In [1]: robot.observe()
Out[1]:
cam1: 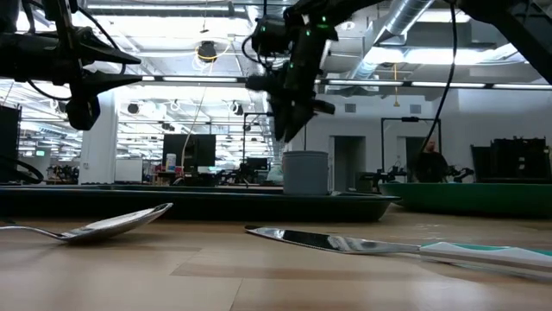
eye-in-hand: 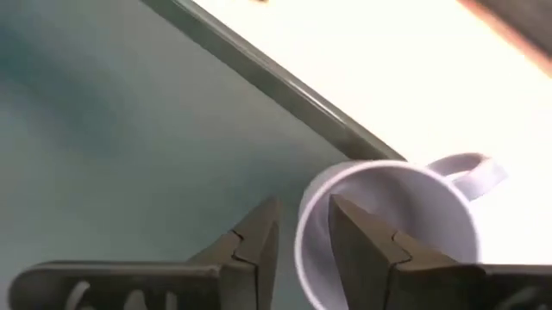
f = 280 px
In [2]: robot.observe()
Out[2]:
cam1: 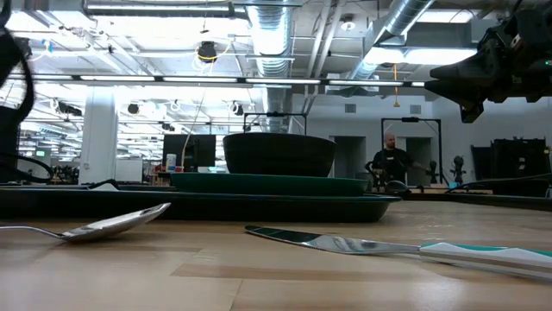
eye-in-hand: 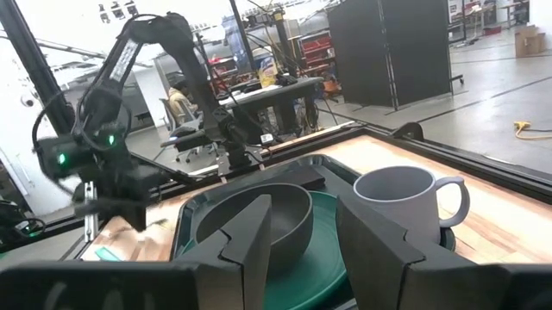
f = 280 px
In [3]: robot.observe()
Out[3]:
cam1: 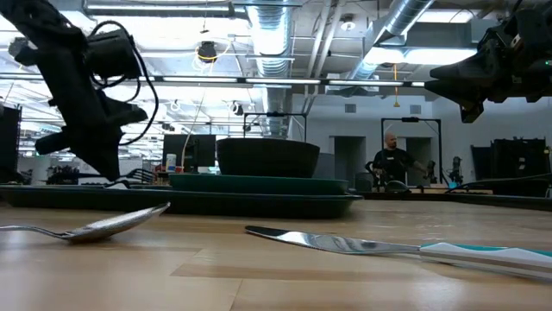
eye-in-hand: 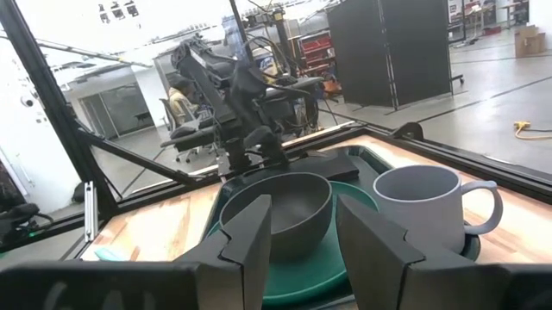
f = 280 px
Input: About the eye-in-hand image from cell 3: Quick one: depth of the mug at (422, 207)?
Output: Around 0.272 metres.
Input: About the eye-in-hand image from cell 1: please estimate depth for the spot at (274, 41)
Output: About 0.225 metres from the camera.
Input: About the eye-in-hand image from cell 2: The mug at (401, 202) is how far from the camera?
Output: 0.273 metres from the camera.
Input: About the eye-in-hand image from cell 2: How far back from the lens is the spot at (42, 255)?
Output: 0.611 metres, roughly.
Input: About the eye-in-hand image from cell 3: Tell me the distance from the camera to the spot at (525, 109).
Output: It's roughly 3.139 metres from the lens.
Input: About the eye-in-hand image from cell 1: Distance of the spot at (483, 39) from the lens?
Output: 0.215 metres from the camera.
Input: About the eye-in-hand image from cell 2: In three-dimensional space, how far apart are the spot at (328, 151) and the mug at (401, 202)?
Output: 0.483 metres
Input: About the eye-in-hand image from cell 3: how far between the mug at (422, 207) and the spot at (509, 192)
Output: Somewhere around 0.211 metres.
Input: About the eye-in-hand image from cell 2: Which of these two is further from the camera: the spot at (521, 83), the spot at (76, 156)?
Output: The farther one is the spot at (521, 83).
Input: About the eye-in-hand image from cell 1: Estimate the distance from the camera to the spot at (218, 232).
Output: The depth is 0.223 metres.
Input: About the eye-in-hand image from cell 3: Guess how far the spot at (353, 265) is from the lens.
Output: About 0.087 metres from the camera.
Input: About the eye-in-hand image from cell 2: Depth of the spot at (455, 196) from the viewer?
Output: Roughly 0.407 metres.
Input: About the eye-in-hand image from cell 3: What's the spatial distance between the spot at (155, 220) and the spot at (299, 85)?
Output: Roughly 0.973 metres in a straight line.
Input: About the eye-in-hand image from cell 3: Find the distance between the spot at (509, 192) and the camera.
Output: Its depth is about 0.382 metres.
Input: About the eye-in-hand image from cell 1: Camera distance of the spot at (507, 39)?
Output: The spot at (507, 39) sits about 0.214 metres away.
